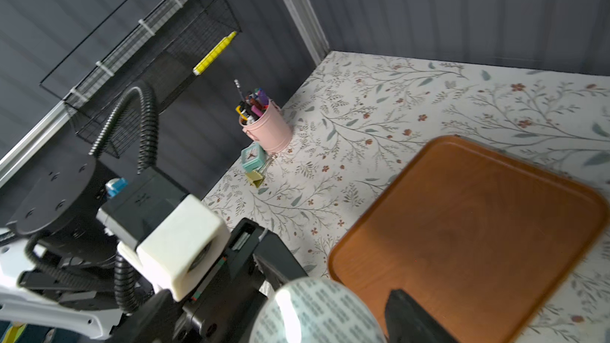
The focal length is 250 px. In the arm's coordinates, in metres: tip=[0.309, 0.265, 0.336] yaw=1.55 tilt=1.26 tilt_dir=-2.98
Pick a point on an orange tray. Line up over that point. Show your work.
Orange tray: at (477, 232)
Spot straight below the gripper: (289, 307)
Error right in the image ≈ 0.125 m
Error up in the image ≈ 0.141 m
Image right, in the arm's axes = (cos(yaw), sin(yaw)) = (cos(1.55), sin(1.55)) = (0.021, 1.000)
Image up, in the arm's axes = (-sin(yaw), cos(yaw)) = (-1.000, 0.021)
Move = error right * image right + error up * image up = 0.125 * (0.021, 1.000) + 0.141 * (-1.000, 0.021) = (-0.138, 0.128) m
New position = tip + move = (0.309, 0.265) + (-0.138, 0.128) = (0.171, 0.393) m
Length of the move = sqrt((-0.138)^2 + 0.128^2) = 0.188 m
Lined up before moving (within 0.02 m)? 0.188 >= 0.02, so no
